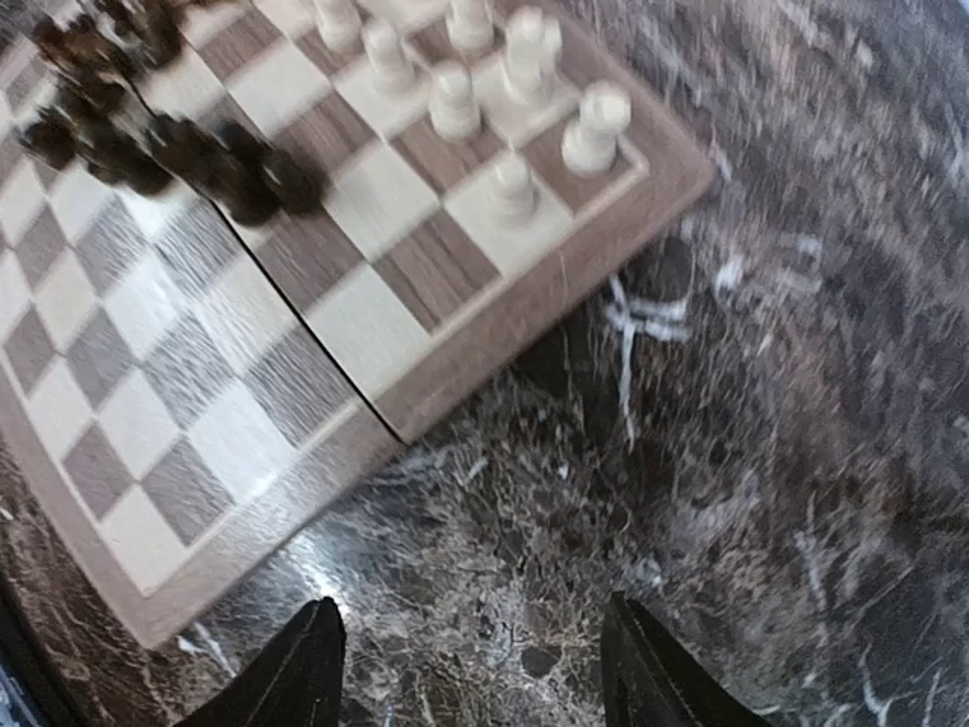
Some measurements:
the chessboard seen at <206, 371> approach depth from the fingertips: 8.0 centimeters
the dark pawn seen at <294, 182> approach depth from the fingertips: 8.9 centimeters
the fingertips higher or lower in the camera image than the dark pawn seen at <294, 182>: lower
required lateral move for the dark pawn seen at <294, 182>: left
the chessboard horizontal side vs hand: left
